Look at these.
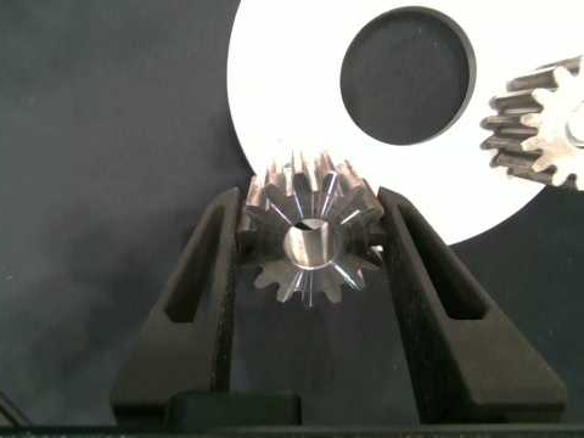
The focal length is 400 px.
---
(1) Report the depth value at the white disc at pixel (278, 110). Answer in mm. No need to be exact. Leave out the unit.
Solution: 151
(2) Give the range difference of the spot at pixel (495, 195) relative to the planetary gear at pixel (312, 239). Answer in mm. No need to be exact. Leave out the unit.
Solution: 45
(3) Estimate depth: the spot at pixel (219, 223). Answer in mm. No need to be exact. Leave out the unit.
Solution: 107
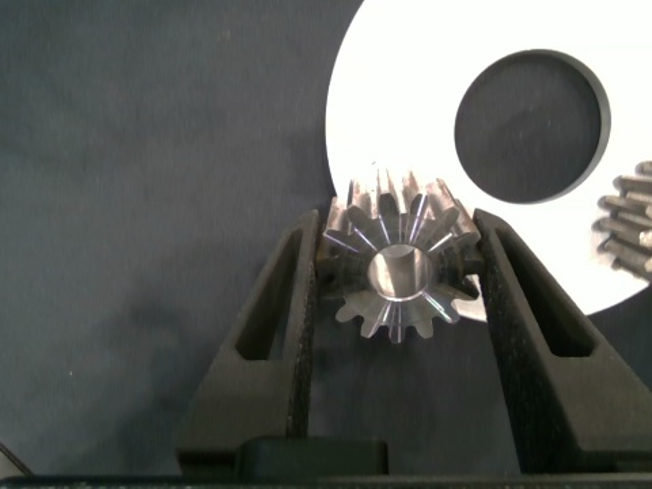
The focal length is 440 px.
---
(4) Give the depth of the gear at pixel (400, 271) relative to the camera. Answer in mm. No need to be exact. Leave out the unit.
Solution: 108
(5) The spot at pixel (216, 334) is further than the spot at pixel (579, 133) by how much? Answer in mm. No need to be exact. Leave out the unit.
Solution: 41
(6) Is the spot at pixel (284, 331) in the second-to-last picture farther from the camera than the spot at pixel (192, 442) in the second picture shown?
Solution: Yes
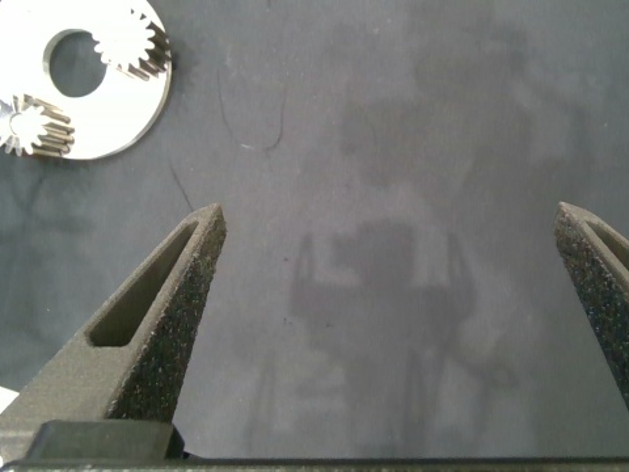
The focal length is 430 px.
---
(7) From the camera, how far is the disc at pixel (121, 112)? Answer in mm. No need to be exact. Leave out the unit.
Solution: 320
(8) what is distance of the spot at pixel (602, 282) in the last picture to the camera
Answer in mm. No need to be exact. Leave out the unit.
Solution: 93
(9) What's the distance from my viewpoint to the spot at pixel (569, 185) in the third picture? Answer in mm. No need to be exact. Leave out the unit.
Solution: 287
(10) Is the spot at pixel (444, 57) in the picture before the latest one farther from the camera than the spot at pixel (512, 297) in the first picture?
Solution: No
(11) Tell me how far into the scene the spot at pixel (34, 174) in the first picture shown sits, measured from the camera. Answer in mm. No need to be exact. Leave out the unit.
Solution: 172
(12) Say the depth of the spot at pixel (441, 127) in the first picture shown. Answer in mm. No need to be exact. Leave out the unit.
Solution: 159
